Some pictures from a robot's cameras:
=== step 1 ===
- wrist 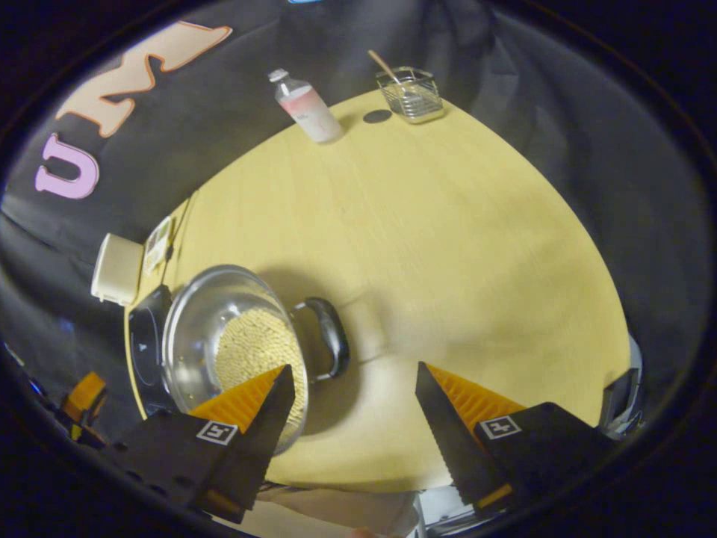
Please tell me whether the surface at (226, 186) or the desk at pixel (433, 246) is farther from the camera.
surface at (226, 186)
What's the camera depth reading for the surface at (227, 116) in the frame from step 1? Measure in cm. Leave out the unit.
35.9
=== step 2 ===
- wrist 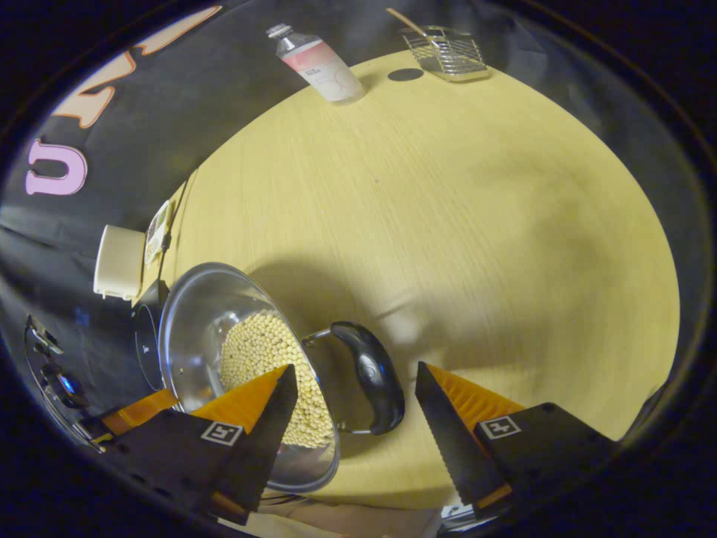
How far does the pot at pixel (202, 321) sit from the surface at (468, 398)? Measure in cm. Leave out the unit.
29.3
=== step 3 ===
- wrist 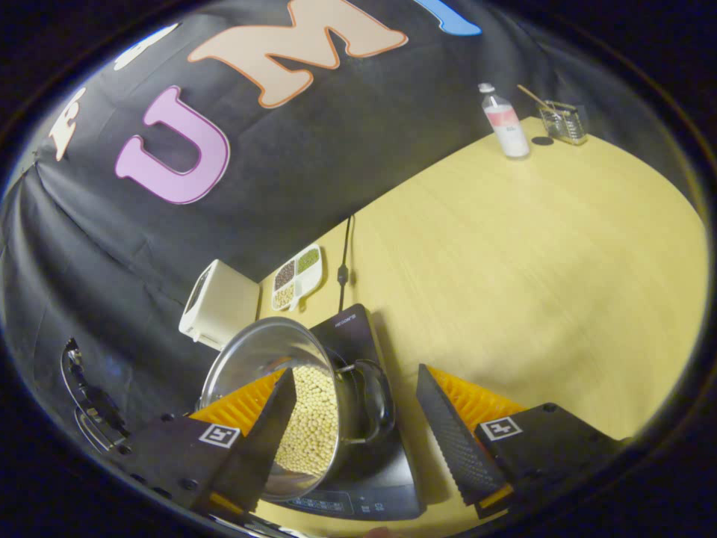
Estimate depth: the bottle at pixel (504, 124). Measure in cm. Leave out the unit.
29.6
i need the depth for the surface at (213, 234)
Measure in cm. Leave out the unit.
50.0
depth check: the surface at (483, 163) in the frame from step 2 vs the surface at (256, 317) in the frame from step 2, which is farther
surface at (256, 317) in the frame from step 2
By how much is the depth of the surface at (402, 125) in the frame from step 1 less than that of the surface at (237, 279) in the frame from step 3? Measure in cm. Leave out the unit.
23.2
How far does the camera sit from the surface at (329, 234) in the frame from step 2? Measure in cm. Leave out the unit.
22.6
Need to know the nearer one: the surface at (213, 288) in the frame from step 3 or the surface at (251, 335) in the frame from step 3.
surface at (251, 335) in the frame from step 3
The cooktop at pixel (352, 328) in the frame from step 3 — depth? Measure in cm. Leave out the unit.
28.4
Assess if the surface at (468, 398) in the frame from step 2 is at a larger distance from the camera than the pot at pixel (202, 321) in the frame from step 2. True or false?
False
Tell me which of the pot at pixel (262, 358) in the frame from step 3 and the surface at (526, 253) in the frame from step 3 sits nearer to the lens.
surface at (526, 253) in the frame from step 3
